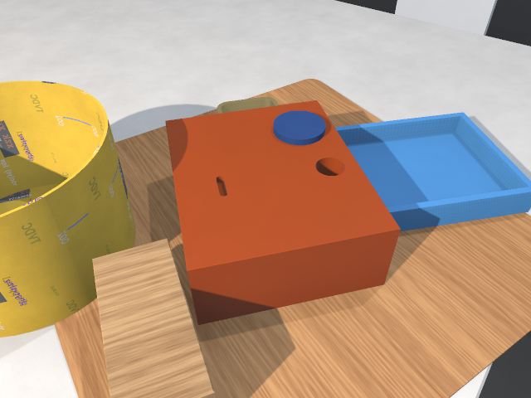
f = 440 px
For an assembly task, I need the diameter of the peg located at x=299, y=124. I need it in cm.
5.0 cm

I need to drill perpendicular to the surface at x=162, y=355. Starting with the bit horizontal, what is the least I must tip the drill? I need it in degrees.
90 degrees

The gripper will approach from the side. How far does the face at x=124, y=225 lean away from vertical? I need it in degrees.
2 degrees

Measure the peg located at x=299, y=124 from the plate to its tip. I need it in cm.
0.6 cm

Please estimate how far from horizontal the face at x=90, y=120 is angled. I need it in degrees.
89 degrees

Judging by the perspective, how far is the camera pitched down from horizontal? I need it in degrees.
43 degrees

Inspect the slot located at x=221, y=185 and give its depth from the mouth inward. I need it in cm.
0.6 cm

